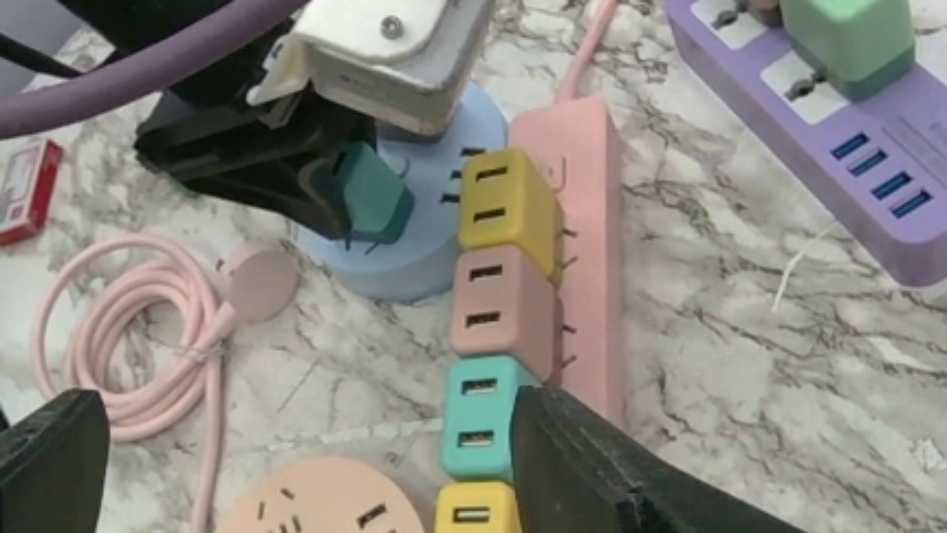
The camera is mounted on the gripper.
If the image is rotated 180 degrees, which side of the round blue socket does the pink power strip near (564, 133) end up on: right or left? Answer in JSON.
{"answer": "left"}
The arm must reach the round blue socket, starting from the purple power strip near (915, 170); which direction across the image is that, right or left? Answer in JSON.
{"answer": "left"}
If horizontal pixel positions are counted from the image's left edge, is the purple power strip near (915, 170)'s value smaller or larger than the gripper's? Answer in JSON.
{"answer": "larger"}
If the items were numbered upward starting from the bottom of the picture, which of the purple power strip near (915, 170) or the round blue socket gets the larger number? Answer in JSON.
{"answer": "the purple power strip"}
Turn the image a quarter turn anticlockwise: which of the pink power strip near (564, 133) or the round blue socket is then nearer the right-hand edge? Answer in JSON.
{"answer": "the round blue socket"}
